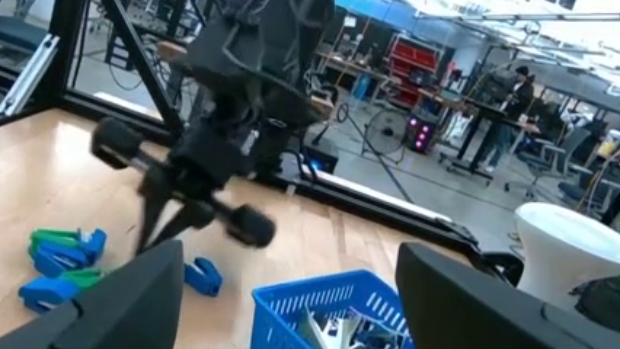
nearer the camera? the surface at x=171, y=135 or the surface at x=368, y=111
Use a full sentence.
Comparing the surface at x=171, y=135 with the surface at x=368, y=111, the nearer to the camera is the surface at x=171, y=135.
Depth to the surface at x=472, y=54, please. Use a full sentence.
In camera coordinates, the surface at x=472, y=54 has a depth of 4.72 m.
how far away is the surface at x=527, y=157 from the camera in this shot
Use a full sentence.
The z-distance from the camera to the surface at x=527, y=157 is 4.71 m.
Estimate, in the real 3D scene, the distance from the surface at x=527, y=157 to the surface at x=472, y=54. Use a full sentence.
The distance of the surface at x=527, y=157 from the surface at x=472, y=54 is about 1.10 m.
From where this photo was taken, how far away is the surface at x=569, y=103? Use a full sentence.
Along the camera's viewing axis, the surface at x=569, y=103 is 4.71 m out.
